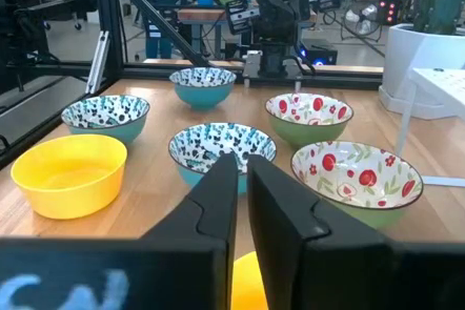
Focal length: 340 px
Determine the physical width of the yellow bowl @ (66, 172). Tell me briefly. -> My estimate is 0.114m.
When you look at this picture and think about how far things are from the camera, which would you say is nearer, the mini bowl @ (359, 177) or the blue-green bowl @ (110, 116)? Tell me briefly. -> The nearer one is the mini bowl.
Depth estimate for the yellow bowl @ (66, 172), please. Tell me briefly. -> Estimated at 0.438m.
